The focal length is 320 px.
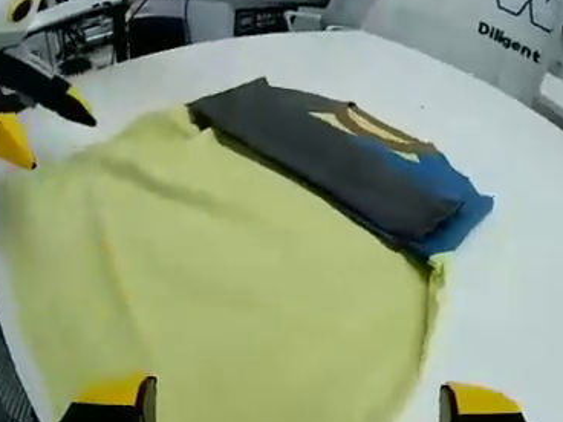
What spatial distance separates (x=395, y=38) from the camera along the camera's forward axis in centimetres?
105.0

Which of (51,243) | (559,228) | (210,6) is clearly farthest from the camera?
(210,6)

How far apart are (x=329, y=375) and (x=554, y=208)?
1.318 ft

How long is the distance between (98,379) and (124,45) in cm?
87.5

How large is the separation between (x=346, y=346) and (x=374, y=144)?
241mm

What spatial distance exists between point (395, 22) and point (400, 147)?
0.977 m

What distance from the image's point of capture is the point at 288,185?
0.900 feet

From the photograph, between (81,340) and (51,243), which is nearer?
(81,340)

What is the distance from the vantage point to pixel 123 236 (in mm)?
215

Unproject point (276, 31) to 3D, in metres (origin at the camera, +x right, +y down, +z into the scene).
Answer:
(-0.049, -1.385, 2.209)

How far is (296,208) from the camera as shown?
25.4cm

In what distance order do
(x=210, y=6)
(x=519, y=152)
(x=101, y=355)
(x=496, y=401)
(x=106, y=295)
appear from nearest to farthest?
(x=496, y=401)
(x=101, y=355)
(x=106, y=295)
(x=519, y=152)
(x=210, y=6)

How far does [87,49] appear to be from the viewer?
3129 mm

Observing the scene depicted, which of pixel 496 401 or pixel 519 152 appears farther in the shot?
pixel 519 152

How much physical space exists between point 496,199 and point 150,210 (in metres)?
0.356

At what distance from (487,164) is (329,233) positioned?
292 mm

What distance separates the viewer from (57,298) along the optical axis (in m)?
0.170

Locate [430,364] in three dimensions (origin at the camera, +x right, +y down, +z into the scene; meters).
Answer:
(0.091, 0.093, 0.166)

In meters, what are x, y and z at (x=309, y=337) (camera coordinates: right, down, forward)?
(0.016, 0.072, 0.174)

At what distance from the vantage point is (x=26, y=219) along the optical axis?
0.706 ft

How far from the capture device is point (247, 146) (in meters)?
0.312

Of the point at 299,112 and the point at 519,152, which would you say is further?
the point at 519,152

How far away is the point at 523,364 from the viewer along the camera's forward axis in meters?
0.163
